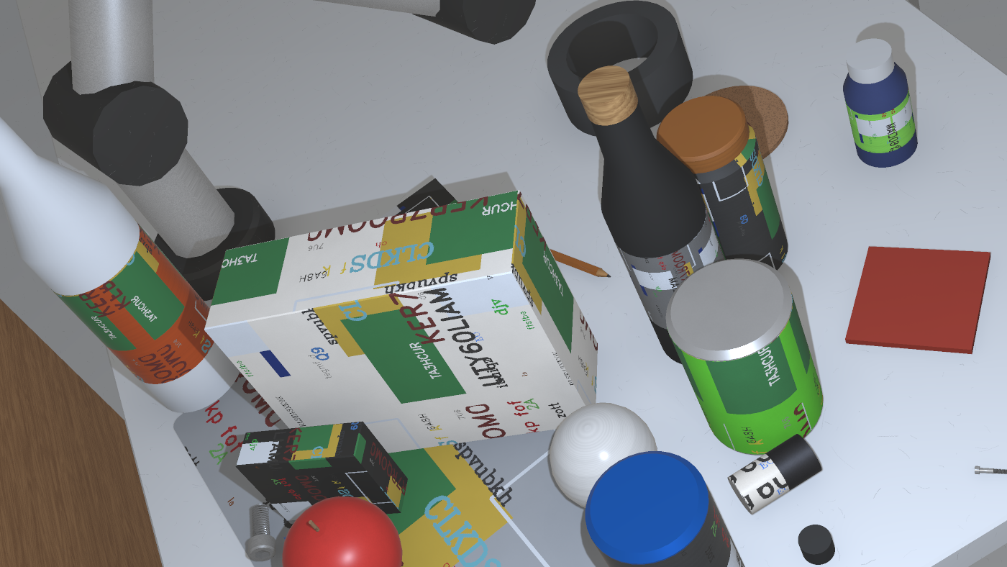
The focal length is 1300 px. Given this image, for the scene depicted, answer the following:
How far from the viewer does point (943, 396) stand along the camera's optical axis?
78.8cm

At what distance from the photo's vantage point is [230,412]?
0.993 metres

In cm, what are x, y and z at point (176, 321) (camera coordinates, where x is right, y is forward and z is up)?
(-24.0, 95.3, -2.8)

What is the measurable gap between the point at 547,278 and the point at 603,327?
0.116m

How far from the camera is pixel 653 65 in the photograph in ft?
3.281

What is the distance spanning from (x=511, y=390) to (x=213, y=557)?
0.251 m

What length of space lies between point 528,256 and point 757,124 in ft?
0.934

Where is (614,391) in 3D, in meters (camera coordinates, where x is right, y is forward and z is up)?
(0.075, 0.879, -0.073)

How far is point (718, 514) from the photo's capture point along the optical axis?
684 millimetres

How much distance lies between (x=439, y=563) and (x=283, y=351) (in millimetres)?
169

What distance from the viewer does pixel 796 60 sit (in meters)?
1.019

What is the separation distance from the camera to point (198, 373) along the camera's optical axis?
38.76 inches

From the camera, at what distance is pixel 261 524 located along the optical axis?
0.895 m

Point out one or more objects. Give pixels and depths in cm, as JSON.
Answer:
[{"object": "ball", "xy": [595, 446], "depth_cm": 77.5}, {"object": "tile", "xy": [919, 299], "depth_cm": 83.3}]

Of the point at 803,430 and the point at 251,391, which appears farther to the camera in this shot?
the point at 251,391

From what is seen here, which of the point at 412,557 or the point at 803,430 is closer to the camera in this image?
the point at 803,430

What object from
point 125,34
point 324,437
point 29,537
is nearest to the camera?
point 324,437

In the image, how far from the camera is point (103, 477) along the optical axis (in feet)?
6.254
